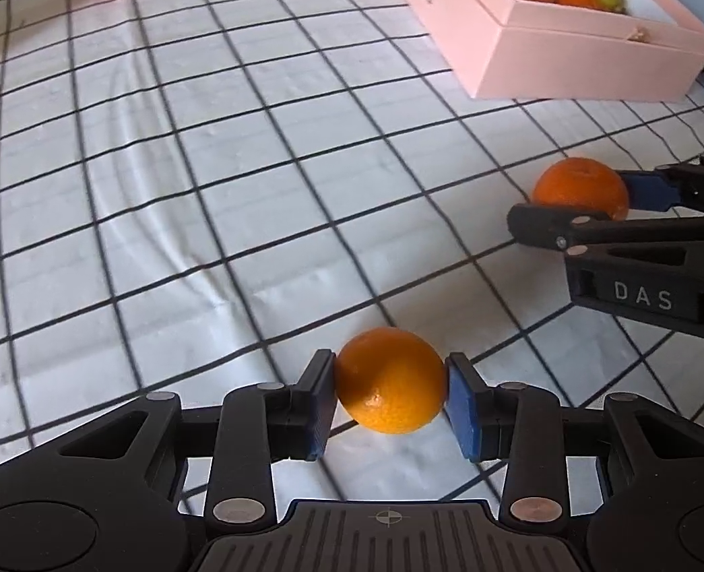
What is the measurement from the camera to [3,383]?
0.500 feet

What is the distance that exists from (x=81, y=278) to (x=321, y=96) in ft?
0.49

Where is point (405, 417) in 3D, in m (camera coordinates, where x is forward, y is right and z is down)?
(0.131, 0.014, 0.035)

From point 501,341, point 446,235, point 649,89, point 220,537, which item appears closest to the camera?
point 220,537

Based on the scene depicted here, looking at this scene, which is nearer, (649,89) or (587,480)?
(587,480)

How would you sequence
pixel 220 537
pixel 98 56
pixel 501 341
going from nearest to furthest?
pixel 220 537 < pixel 501 341 < pixel 98 56

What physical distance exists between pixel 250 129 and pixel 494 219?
0.401 ft

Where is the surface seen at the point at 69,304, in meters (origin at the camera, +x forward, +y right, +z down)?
(0.173, -0.109, 0.009)

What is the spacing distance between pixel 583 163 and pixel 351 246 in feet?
0.35

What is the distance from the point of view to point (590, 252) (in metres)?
0.15

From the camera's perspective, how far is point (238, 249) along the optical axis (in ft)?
0.64

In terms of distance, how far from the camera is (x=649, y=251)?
131 mm

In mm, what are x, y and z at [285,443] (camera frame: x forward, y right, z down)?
(101, -14, 33)

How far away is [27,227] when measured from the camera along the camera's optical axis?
0.18 m

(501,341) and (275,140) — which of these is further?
(275,140)

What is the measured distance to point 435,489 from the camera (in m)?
0.16

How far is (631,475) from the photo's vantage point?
0.07 metres

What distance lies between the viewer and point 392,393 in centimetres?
12.9

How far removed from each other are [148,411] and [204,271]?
0.349ft

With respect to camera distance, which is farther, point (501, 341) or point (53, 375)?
point (501, 341)

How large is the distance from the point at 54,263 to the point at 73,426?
0.223 ft

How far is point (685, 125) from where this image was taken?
0.30 m

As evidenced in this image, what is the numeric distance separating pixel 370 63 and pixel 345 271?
140 millimetres
